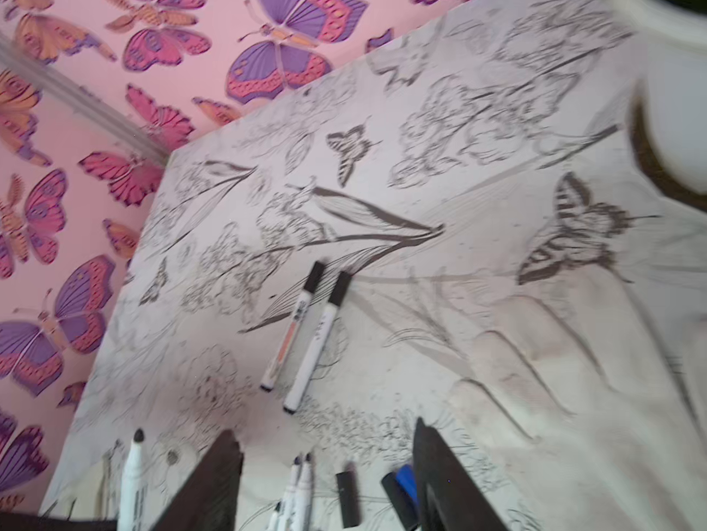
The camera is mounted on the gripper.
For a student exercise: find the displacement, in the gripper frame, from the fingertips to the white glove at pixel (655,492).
17.1 cm right / 10.6 cm down / 5.5 cm forward

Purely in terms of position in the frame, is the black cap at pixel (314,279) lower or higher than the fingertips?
higher

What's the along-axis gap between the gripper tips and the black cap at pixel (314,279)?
27.4 cm

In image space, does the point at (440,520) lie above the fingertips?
no

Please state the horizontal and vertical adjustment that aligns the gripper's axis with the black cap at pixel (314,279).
1.5 cm left / 12.1 cm down

